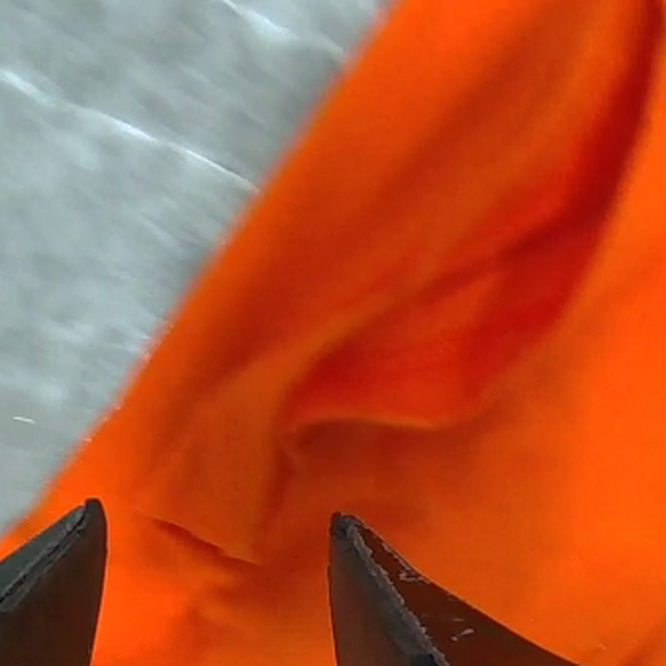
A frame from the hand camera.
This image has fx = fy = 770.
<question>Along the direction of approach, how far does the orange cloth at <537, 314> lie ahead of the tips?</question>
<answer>Roughly 4.2 centimeters</answer>
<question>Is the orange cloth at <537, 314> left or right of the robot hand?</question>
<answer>Right</answer>
